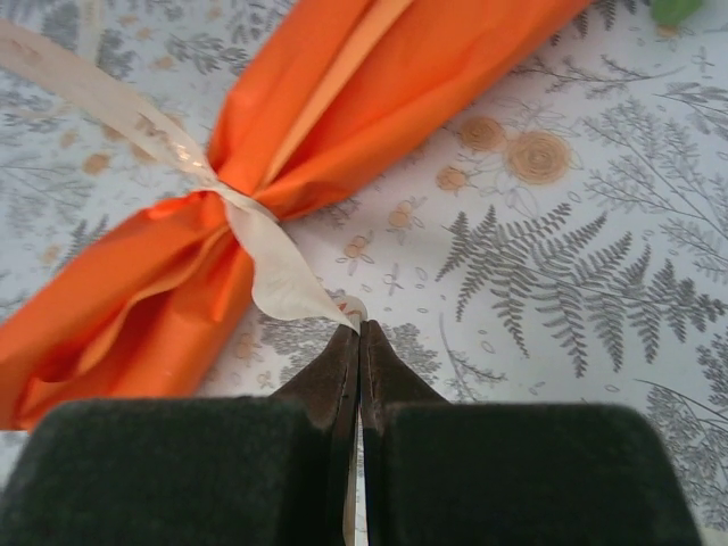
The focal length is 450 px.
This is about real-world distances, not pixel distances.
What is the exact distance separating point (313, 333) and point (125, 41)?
1.099 feet

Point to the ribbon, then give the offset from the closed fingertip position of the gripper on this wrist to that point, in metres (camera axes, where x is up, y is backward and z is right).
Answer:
(273, 269), offset (0.020, -0.042, -0.038)

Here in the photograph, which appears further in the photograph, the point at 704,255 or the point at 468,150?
the point at 468,150

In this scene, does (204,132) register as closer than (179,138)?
No

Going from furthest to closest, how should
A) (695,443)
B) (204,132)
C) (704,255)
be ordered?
(204,132) > (704,255) > (695,443)

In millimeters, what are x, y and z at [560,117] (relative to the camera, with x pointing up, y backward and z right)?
(102, -297, 129)

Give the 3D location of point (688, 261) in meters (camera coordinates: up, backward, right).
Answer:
(0.006, -0.253, 0.184)

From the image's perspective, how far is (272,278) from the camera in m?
0.18

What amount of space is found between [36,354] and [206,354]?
0.08 meters

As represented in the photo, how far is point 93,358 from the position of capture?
0.744 ft

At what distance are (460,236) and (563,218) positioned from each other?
0.208ft

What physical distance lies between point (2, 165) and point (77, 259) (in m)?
0.24

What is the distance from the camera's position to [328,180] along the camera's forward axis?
0.868ft

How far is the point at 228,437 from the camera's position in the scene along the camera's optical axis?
1.29 inches

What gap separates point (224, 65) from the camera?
0.37 m

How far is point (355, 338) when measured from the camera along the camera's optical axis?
12.3 cm

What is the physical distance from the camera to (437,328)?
268 millimetres

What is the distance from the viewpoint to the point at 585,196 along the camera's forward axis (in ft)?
0.91
